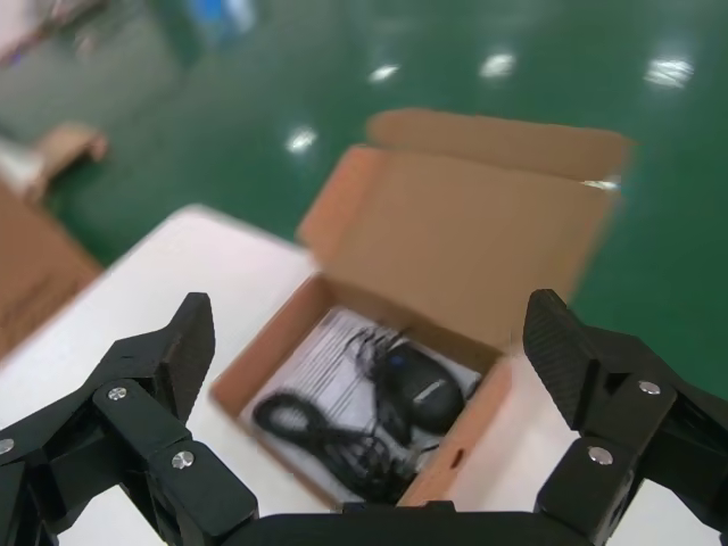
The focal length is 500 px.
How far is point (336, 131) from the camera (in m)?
2.296
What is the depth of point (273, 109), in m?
2.662
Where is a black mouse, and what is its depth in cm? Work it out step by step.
Pixel: (421, 400)
Edge pixels: (383, 426), (443, 365)
Span in the image = sqrt((443 - 383)**2 + (426 - 365)**2) = 86 px
Real span ~ 7.5 cm
Distance = focal length * real span / span in the image = 500 * 7.5 / 86 = 43.6 cm
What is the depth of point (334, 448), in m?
0.436
